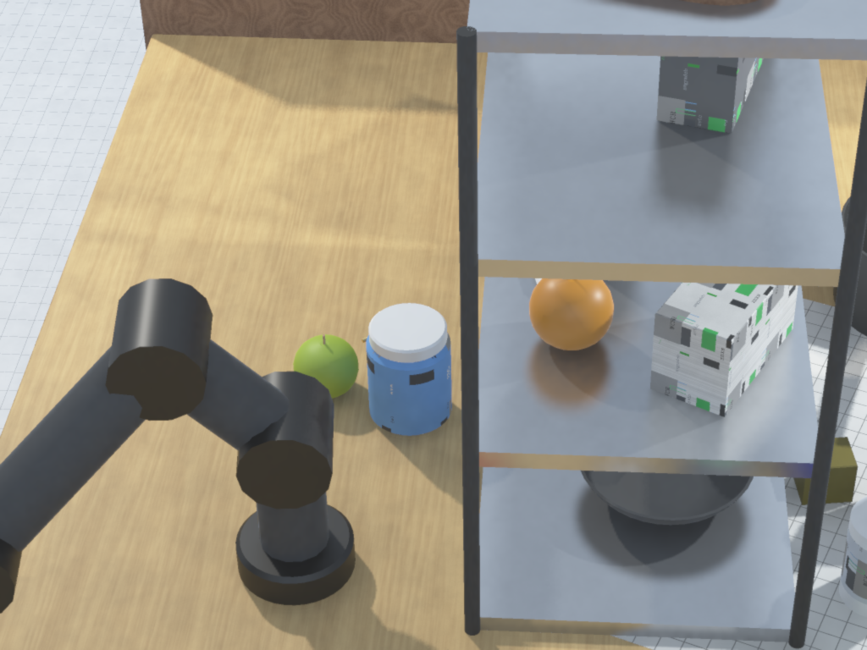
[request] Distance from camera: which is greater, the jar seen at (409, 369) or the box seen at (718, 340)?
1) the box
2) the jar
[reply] 2) the jar
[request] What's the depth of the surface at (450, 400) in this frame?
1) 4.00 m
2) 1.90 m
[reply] 2) 1.90 m
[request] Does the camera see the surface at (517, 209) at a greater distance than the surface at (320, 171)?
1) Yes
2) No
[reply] 2) No
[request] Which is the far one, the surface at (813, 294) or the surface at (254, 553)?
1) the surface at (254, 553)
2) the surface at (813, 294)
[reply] 2) the surface at (813, 294)
